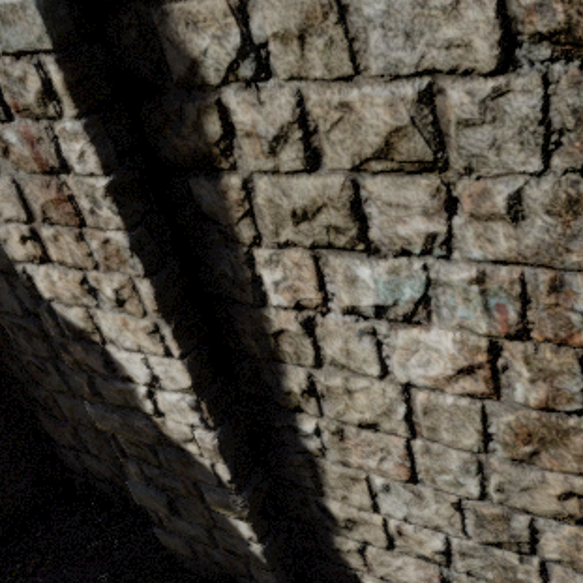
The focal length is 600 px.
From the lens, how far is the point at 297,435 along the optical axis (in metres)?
4.58

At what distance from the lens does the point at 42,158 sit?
3.46m

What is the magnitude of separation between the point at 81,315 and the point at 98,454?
274cm

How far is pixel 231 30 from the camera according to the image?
2.92 m

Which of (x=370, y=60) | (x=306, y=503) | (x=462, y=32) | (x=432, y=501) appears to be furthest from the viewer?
(x=306, y=503)

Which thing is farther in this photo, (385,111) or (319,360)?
(319,360)

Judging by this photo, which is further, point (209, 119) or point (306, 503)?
point (306, 503)

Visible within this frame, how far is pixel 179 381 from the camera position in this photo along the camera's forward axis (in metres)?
4.14

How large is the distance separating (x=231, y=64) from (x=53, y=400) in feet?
14.5

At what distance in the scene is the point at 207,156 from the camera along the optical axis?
3431mm

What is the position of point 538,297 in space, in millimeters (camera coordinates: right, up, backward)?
(1235, -26, -3002)

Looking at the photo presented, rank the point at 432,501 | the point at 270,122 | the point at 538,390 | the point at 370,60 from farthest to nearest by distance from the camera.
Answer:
the point at 432,501 > the point at 538,390 > the point at 270,122 > the point at 370,60

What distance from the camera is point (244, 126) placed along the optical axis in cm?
320

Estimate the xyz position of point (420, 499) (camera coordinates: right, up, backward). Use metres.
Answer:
(0.93, -1.50, -4.35)

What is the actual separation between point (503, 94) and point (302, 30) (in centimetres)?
95

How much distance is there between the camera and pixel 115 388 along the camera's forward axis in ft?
15.1

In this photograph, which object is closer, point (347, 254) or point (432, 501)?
point (347, 254)

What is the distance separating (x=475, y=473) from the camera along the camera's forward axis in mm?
3936

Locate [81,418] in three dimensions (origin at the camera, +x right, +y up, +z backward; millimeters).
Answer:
(-2136, -1293, -6098)

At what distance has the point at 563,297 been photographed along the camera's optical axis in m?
2.94

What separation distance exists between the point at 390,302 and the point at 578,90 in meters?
1.47

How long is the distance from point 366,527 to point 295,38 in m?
3.77

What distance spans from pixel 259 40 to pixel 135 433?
3237 millimetres
